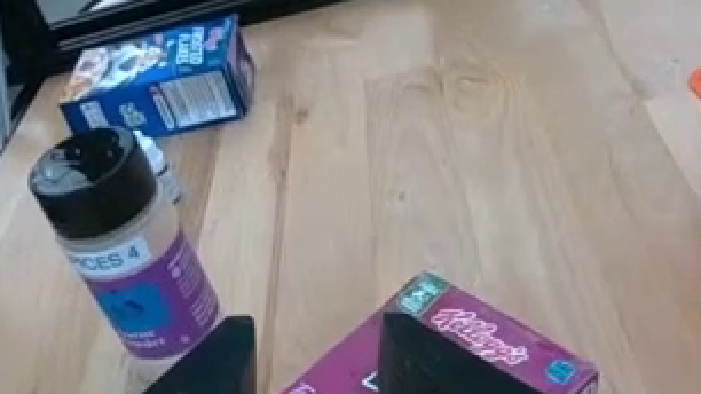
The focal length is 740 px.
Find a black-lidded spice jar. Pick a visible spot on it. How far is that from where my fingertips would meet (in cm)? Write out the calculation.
Where the fingertips would meet: pixel (312, 341), depth ~ 10.9 cm
Black-lidded spice jar: pixel (127, 237), depth ~ 27.7 cm
Ahead = object depth - fingertip depth = 27.7 - 10.9 = 16.8 cm
Right of the fingertips ~ -5.3 cm
Down from the fingertips ~ -1.1 cm
Total distance = sqrt(ahead**2 + right**2 + down**2) = sqrt(16.8**2 + (-5.3)**2 + (-1.1)**2) = 17.7 cm
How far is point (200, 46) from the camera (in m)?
0.491
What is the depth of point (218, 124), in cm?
49.3
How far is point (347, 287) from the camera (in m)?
0.341
